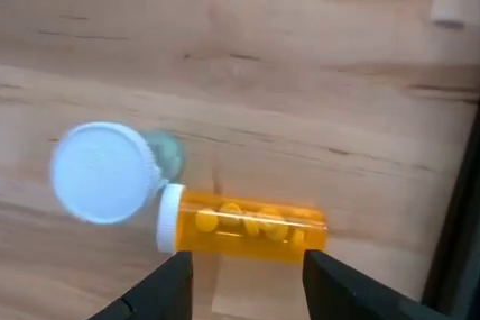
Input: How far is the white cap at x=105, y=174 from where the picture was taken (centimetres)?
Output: Around 9.2 cm
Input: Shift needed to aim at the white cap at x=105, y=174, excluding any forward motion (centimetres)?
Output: Left by 3.9 cm, then up by 3.0 cm
